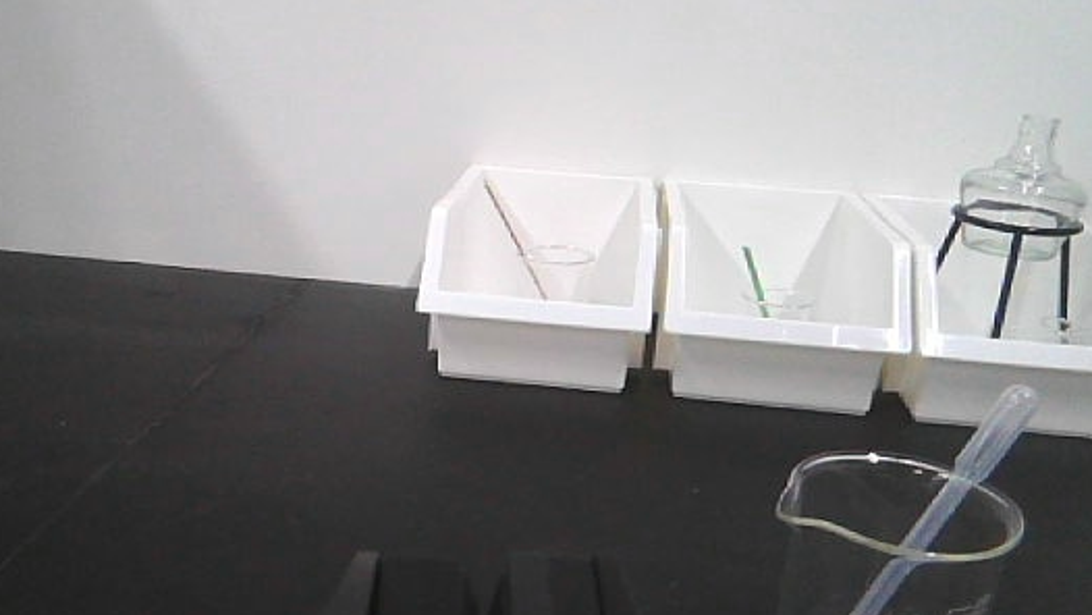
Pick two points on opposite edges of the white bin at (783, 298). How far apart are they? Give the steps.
Real span ≈ 15.2 cm
Endpoints: (666, 290), (909, 307)
Span in the image = √((909 - 666)² + (307 - 290)²) = 244 px
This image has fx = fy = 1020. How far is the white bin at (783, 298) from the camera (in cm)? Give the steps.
Depth = focal length × real span / span in the image = 1020 × 15.2 / 244 = 63.5 cm
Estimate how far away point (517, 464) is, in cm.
59.2
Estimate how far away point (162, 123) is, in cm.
87.8
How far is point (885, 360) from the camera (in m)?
0.72
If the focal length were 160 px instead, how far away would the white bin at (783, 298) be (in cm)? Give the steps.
Depth = focal length × real span / span in the image = 160 × 15.2 / 244 = 10.0 cm
